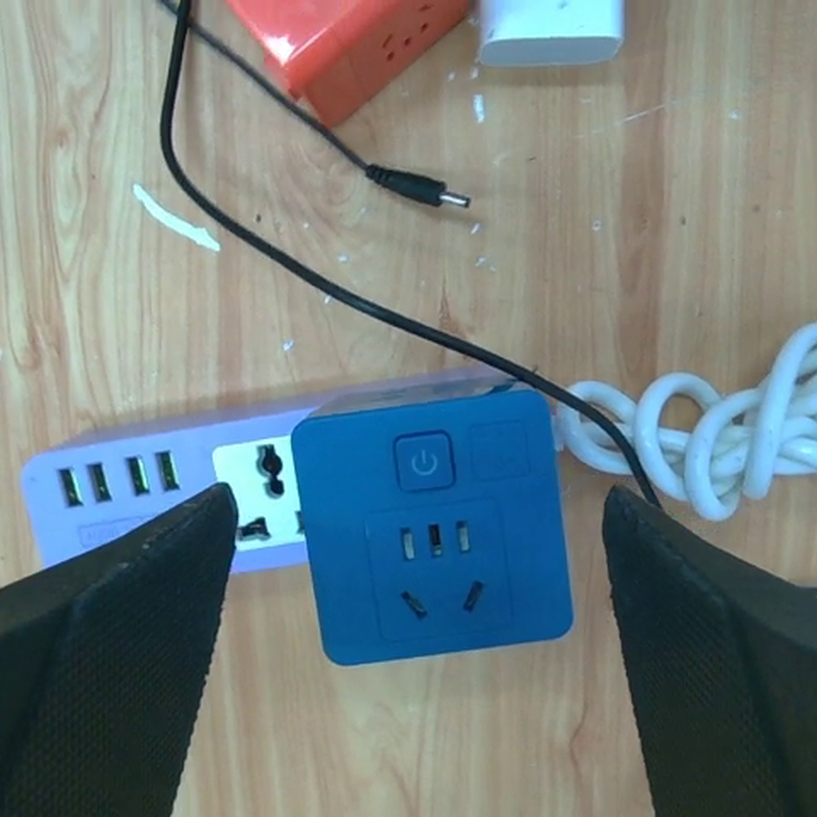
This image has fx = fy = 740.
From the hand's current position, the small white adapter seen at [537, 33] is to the right.
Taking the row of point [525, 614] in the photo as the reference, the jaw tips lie above it.
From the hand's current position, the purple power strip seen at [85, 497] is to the left.
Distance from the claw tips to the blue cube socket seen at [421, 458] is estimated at 17 mm.
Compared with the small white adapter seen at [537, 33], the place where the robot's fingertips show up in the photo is lower.
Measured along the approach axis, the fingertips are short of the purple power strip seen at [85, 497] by 43 mm.
